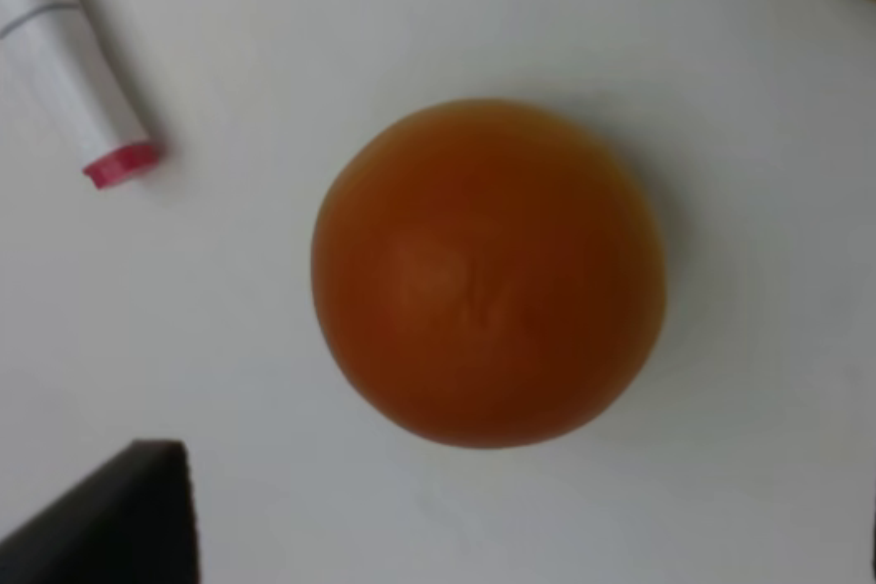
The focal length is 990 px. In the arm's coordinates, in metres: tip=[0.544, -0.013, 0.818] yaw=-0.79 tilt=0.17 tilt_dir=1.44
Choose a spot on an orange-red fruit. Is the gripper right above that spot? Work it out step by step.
Orange-red fruit: pixel (488, 272)
Where the gripper would land: (557, 348)
Gap right in the image ≈ -0.011 m
Gap up in the image ≈ 0.013 m
Image right, in the arm's axes = (cos(yaw), sin(yaw)) = (cos(-0.79), sin(-0.79)) = (0.704, -0.710)
Image up, in the arm's axes = (-sin(yaw), cos(yaw)) = (0.710, 0.704)
Move = gap right × image right + gap up × image up = -0.011 × (0.704, -0.710) + 0.013 × (0.710, 0.704) = (0.001, 0.017) m
New position = tip + move = (0.544, -0.013) + (0.001, 0.017) = (0.545, 0.004) m
Distance to move = √(0.001² + 0.017²) = 0.017 m
Lined up (within 0.02 m)? 0.017 < 0.02, so yes
